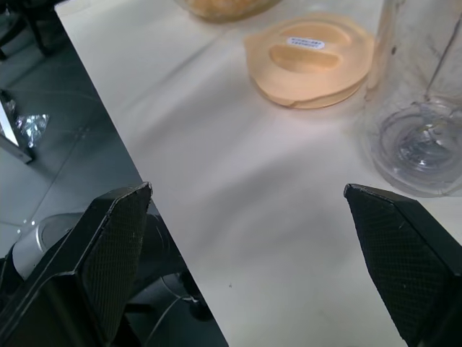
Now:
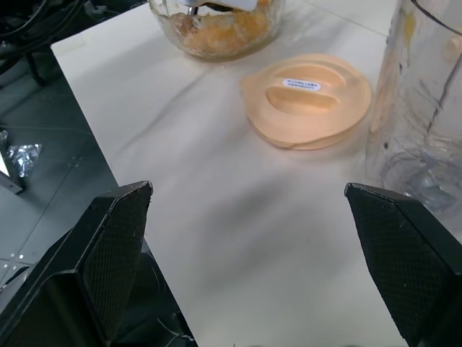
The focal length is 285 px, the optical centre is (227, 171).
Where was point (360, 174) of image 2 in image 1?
[360, 133]
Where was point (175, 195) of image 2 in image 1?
[177, 151]
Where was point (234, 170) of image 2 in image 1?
[235, 128]
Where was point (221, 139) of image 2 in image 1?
[224, 99]
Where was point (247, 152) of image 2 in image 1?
[249, 111]
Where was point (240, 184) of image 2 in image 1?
[241, 141]
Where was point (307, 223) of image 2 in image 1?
[305, 177]
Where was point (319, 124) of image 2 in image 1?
[321, 82]
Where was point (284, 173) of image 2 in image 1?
[285, 131]
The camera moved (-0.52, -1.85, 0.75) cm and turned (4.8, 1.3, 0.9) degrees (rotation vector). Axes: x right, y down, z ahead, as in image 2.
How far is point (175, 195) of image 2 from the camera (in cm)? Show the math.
Same point in image 1: (177, 151)
Lens distortion: small
Corrected for the turn = (177, 151) rotated by (-4.8, -1.3, -0.9) degrees = (170, 176)
Disparity in y = 176 - 195 = -19 px
Pixels from centre = 176 - 171 = 5 px
Depth = (focal length · move down - pixels from centre · move ahead) / disparity = (285 · (-1.85) - 5 · 0.75) / (-19) = (-527.25 - 3.75) / (-19) = -531 / (-19) = 27.9 cm
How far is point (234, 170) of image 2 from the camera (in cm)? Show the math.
Same point in image 1: (235, 128)
Lens distortion: small
Corrected for the turn = (235, 128) rotated by (-4.8, -1.3, -0.9) degrees = (228, 152)
Disparity in y = 152 - 170 = -18 px
Pixels from centre = 152 - 171 = -19 px
Depth = (focal length · move down - pixels from centre · move ahead) / disparity = (285 · (-1.85) - (-19) · 0.75) / (-18) = (-527.25 - (-14.25)) / (-18) = -513 / (-18) = 28.5 cm
